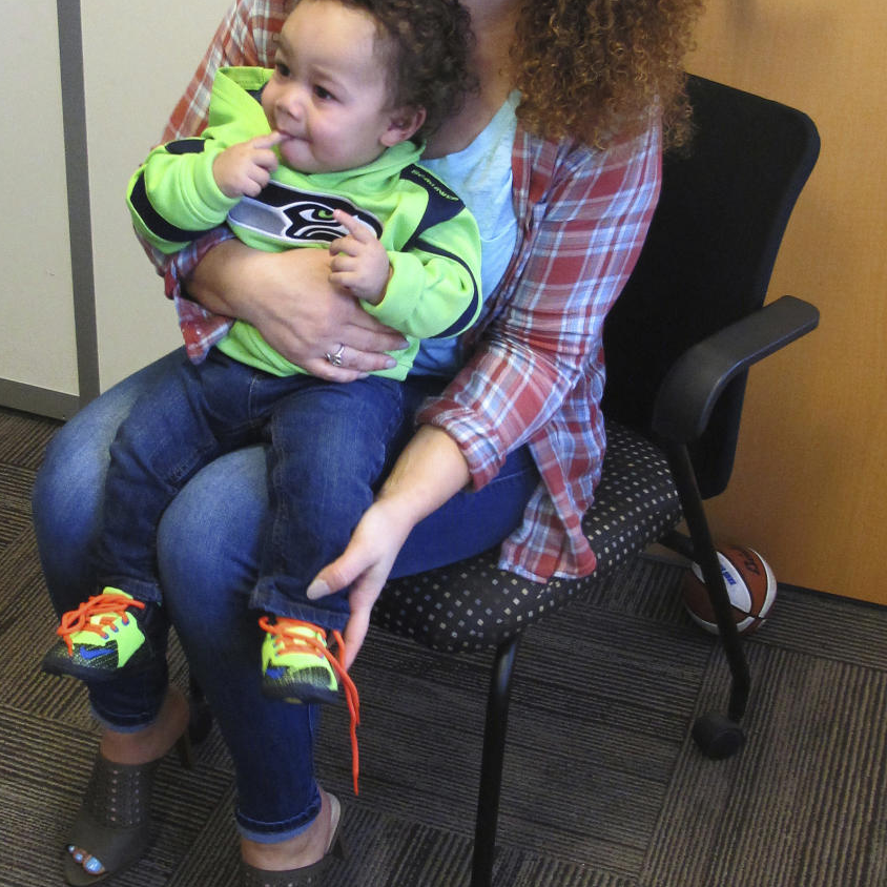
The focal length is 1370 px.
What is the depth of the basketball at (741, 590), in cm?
204.1
